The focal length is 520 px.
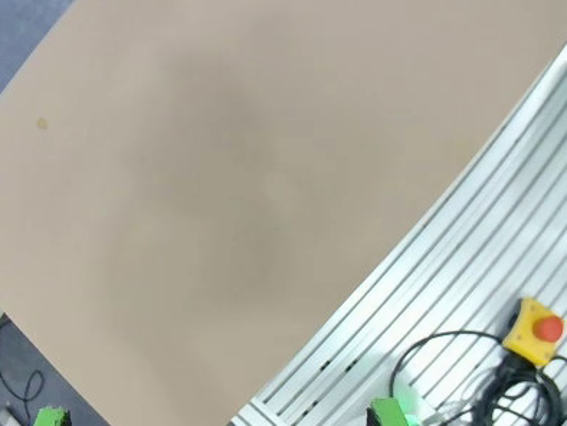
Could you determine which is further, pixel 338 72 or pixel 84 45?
pixel 84 45

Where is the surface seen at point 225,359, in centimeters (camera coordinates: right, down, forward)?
(-7.5, 19.1, 66.5)

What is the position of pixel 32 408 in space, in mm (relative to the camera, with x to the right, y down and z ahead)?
(-893, 688, 1622)

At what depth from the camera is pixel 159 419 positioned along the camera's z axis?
2.193ft

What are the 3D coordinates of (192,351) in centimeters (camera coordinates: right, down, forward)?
(-12.0, 18.4, 67.0)

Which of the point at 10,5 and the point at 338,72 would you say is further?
the point at 10,5

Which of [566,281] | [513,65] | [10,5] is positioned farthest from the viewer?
[10,5]

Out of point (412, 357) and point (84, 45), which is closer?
point (84, 45)

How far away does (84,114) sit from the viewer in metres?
0.711

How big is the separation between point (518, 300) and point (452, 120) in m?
0.312

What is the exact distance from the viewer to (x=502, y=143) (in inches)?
30.61

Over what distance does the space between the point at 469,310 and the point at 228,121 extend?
45.7 cm

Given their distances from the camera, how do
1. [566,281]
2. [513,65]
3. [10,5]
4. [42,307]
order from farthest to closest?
[10,5] > [566,281] > [42,307] > [513,65]

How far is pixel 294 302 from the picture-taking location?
0.660 meters

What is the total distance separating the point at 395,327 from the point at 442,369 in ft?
0.337

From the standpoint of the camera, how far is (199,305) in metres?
0.674

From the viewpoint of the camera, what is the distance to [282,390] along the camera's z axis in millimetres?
789

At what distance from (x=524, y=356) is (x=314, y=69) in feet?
1.653

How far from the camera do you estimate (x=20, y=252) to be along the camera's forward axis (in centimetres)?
70.9

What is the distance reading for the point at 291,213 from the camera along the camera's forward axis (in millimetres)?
669

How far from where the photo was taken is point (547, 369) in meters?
0.744

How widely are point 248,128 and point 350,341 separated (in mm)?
355

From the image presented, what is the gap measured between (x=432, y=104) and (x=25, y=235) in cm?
60.4
